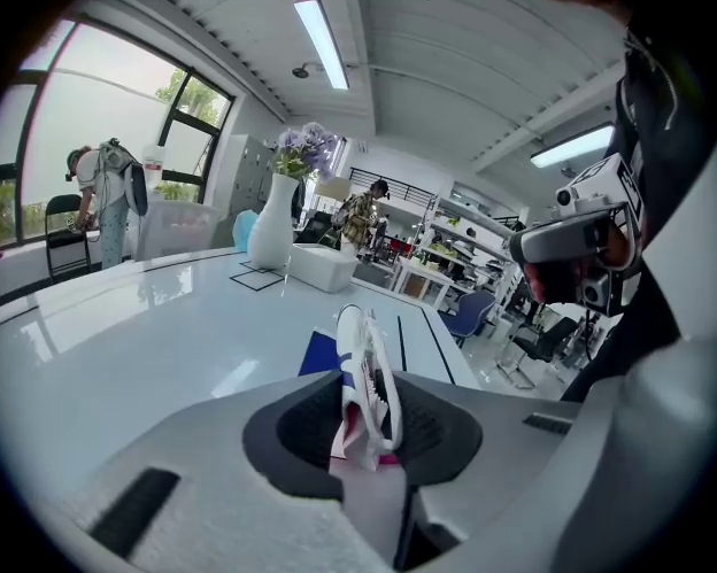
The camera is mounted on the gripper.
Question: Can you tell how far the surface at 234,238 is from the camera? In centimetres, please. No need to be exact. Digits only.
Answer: 42

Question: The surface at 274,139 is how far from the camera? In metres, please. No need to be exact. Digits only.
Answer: 2.68

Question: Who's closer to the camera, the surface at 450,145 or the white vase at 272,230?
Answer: white vase at 272,230

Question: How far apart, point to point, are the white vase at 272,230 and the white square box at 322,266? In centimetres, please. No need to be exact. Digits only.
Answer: 13

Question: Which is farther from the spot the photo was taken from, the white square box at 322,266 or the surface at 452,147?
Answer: surface at 452,147

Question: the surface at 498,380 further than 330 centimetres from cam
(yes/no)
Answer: no

